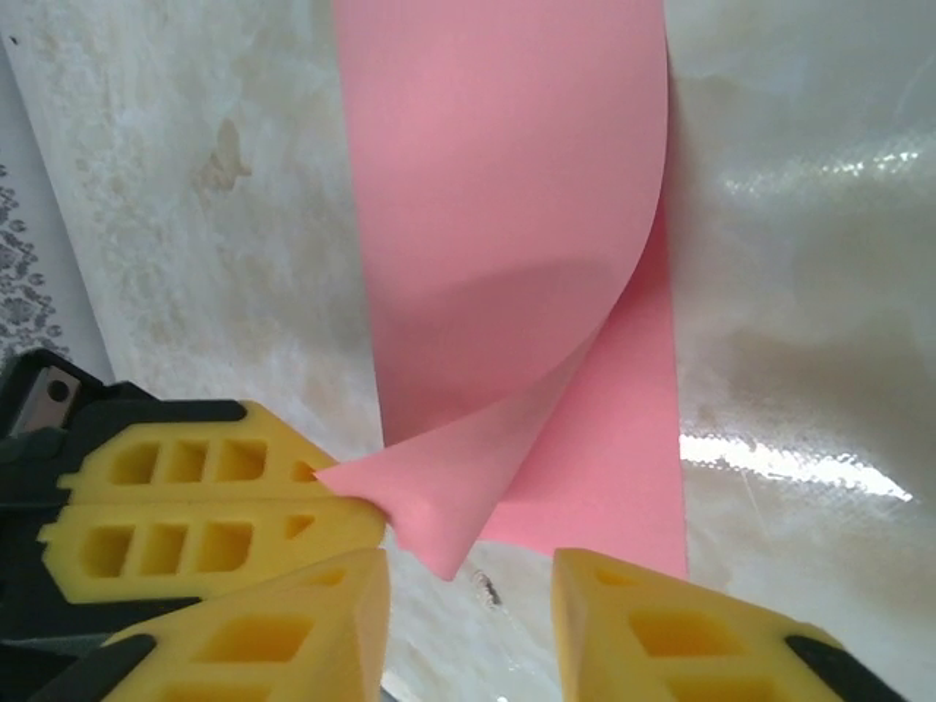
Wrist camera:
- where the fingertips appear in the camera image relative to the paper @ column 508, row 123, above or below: below
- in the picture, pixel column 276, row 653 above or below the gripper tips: below
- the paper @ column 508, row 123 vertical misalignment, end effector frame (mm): up: 63
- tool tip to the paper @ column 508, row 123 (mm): 100
